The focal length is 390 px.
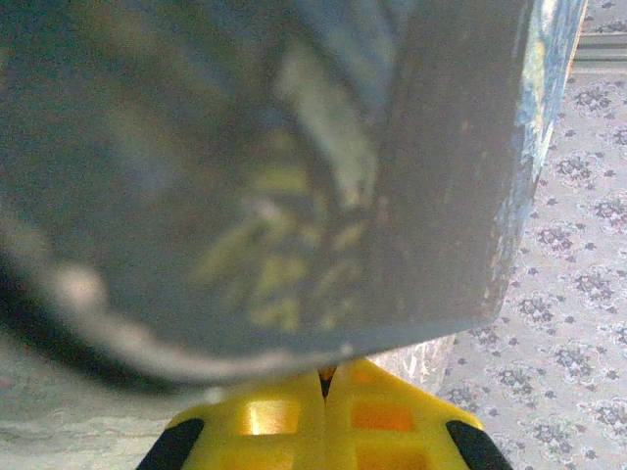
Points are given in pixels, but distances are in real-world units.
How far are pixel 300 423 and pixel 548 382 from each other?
649 mm

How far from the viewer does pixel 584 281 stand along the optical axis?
575 mm

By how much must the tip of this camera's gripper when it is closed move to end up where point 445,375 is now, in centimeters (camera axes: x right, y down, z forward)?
(21.1, 19.9, 54.7)

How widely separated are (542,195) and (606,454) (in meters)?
0.384

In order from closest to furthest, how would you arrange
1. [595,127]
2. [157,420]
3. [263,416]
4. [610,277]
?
[263,416] → [157,420] → [610,277] → [595,127]

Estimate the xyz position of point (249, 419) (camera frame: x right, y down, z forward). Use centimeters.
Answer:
(-1.3, 3.4, 7.0)

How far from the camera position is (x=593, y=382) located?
21.66 inches

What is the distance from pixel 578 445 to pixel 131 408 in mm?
663

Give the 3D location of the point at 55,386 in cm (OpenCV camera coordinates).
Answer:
(-5.9, 3.4, 8.5)

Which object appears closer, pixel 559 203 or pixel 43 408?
pixel 43 408

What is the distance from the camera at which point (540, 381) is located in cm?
57.9

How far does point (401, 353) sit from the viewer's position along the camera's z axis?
336mm

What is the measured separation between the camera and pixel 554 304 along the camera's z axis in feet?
1.930

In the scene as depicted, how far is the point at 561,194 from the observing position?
608mm

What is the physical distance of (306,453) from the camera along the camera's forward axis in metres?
0.054

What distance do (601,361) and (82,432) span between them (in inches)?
26.26

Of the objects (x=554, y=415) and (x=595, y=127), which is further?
(x=595, y=127)

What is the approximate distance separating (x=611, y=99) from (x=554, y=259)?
0.877 feet

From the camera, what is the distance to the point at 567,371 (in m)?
0.566

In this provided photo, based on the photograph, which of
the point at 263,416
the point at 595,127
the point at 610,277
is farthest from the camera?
the point at 595,127

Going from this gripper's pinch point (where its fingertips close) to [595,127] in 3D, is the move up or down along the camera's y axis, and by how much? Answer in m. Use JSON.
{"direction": "up", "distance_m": 0.206}

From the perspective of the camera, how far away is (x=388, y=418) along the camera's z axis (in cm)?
7.1

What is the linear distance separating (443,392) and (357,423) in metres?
0.643

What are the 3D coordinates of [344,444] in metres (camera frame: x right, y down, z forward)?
(0.004, 0.031, 0.057)

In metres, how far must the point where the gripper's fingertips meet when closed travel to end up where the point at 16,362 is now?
0.065

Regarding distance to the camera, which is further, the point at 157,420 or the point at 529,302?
the point at 529,302

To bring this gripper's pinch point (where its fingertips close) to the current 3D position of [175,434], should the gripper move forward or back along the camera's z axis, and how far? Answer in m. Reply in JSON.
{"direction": "back", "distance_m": 0.034}
